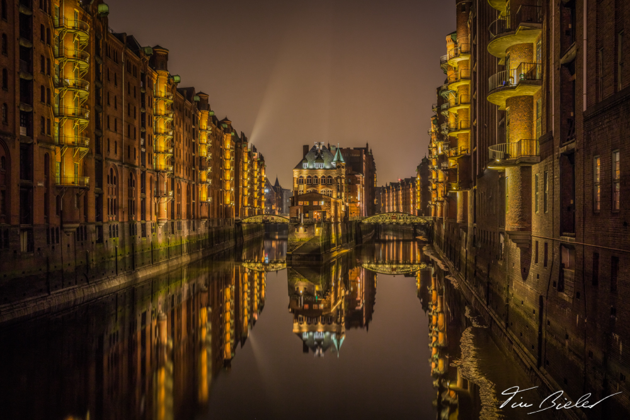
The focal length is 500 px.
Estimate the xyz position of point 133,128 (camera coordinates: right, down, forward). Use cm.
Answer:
(-1504, -675, 4181)

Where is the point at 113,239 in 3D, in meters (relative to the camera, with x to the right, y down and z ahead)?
(-14.14, 2.08, 35.38)

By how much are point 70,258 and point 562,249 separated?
25.3m

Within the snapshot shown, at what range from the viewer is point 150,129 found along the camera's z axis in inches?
1795

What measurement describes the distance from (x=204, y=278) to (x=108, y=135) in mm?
13604

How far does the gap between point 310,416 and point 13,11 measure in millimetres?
23619

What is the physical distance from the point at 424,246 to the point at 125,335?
2470 inches

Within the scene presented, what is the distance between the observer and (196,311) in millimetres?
29078

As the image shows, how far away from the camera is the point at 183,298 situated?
32719mm

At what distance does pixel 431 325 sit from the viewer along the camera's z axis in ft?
86.5

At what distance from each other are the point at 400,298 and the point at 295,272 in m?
14.5

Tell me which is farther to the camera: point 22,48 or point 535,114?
point 22,48

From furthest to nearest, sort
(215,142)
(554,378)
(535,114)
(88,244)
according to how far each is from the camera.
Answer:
(215,142), (88,244), (535,114), (554,378)

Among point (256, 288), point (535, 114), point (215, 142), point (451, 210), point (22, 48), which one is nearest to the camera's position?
point (535, 114)

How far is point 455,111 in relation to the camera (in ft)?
137

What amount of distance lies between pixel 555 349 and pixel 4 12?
2735 centimetres

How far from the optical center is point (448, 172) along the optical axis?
1736 inches

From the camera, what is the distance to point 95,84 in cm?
3412

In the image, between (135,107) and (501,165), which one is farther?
(135,107)

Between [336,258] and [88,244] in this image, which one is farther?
[336,258]

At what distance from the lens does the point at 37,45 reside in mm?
26922

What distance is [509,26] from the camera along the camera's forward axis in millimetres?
20156

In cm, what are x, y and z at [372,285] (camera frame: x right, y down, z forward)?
(473, 627, 4175)
